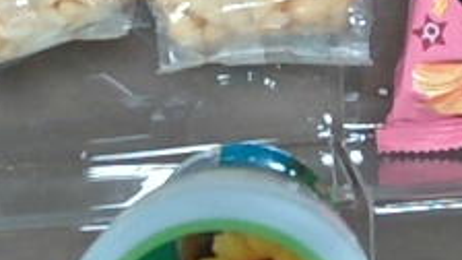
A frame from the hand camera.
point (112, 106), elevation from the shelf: 0 millimeters
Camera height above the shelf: 291 millimeters
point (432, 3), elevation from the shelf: 65 millimeters
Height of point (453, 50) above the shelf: 65 millimeters
